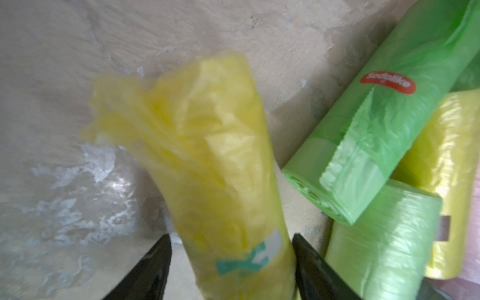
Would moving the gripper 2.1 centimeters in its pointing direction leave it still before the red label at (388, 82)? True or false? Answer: True
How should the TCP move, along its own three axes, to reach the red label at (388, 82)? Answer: Right 8.5 centimeters; up 7.6 centimeters; forward 3.3 centimeters
